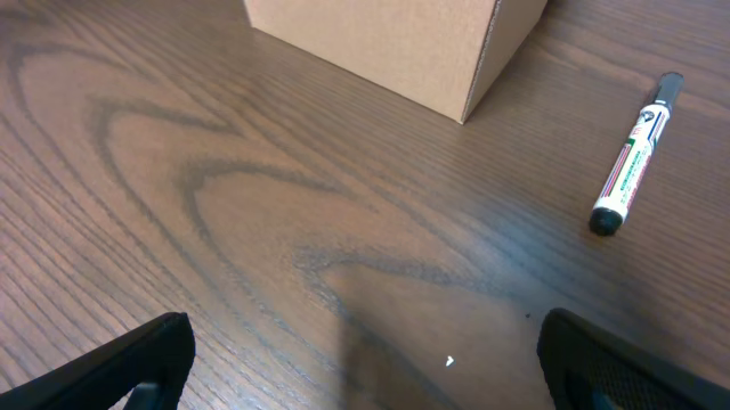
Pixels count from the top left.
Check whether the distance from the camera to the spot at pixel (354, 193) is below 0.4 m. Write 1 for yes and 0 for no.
1

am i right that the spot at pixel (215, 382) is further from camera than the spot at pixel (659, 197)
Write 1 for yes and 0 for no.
0

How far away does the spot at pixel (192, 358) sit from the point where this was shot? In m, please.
0.097 m

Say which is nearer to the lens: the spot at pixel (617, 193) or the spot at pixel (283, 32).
the spot at pixel (617, 193)

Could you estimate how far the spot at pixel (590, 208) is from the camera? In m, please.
0.209 m

